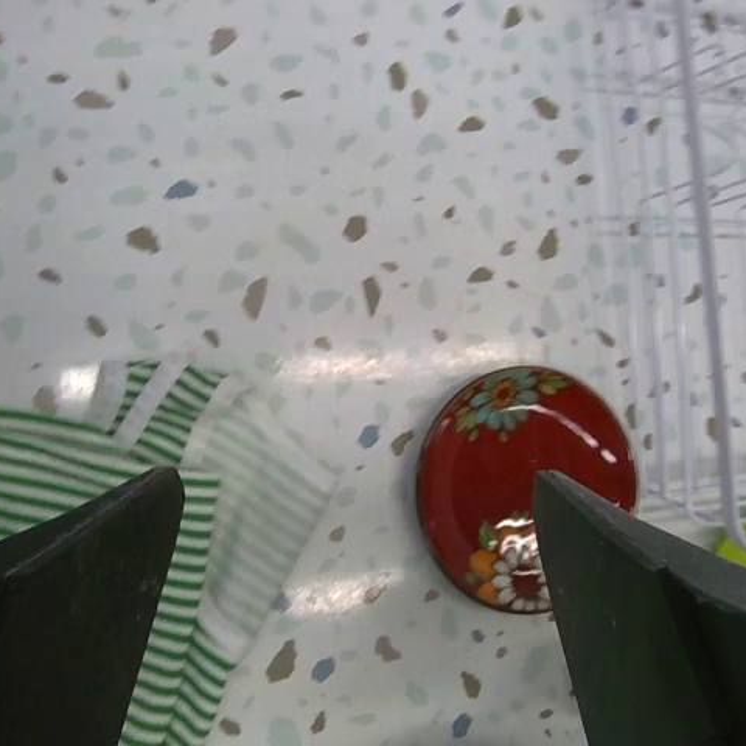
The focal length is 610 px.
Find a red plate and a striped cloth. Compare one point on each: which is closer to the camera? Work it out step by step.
Red plate: pixel (522, 420), depth ≈ 40.8 cm
Striped cloth: pixel (25, 467), depth ≈ 32.3 cm
Comparison: 32.3 < 40.8
Closer to the camera: striped cloth
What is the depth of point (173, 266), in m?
0.365
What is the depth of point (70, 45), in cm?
35.8
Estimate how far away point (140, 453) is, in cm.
34.5
